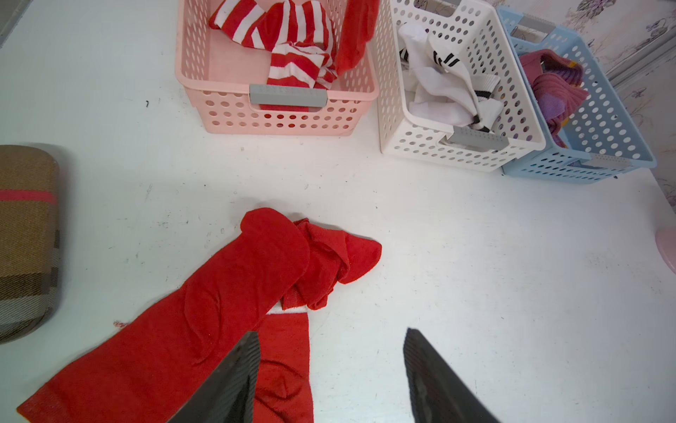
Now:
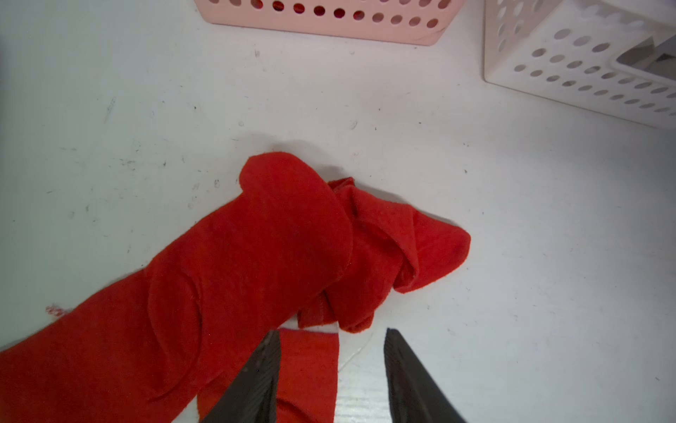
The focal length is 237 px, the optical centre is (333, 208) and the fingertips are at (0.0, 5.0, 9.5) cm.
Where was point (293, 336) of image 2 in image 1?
[278, 318]
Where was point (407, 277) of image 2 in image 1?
[344, 272]
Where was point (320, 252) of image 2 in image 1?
[292, 261]
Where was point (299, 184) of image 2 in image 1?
[276, 224]
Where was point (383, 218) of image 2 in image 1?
[327, 239]
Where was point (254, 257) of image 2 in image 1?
[252, 271]
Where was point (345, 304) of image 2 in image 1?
[309, 292]
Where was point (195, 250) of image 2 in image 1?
[212, 272]
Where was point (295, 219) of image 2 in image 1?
[275, 245]
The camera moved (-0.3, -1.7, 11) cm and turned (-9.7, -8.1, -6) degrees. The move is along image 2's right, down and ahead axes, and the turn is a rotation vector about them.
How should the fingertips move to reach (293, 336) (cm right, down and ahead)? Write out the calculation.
Same point in image 1: (278, 318)
Lens distortion: small
Corrected for the turn = (278, 318) rotated by (9.7, 8.1, 6) degrees = (306, 266)
Parallax in y = 266 - 336 = -70 px
Pixels from centre = 266 - 208 = 58 px
Depth = (focal length * move down - pixels from centre * move ahead) / parallax = (237 * (-1.7) - 58 * 11) / (-70) = (-402.9 - 638) / (-70) = -1040.9 / (-70) = 14.9 cm
Right of the camera: about -2.6 cm
Down from the camera: about 7.5 cm
Offset = (right, down, depth) - fingertips = (-2.6, 7.5, 14.9) - (0.0, 5.0, 9.5) = (-2.6, 2.5, 5.4) cm
Between the fingers? no
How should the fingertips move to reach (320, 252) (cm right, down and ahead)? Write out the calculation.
Same point in image 1: (292, 261)
Lens distortion: small, but non-square pixels can throw off triangulation
Estimated depth: about 13.0 cm
Right of the camera = (x - centre x) * depth / focal length = (320 - 333) * 13.0 / 237 = -0.7 cm
Down from the camera = (y - centre y) * depth / focal length = (252 - 208) * 13.0 / 237 = 2.4 cm
Offset = (right, down, depth) - fingertips = (-0.7, 2.4, 13.0) - (0.0, 5.0, 9.5) = (-0.7, -2.6, 3.5) cm
Between the fingers? no
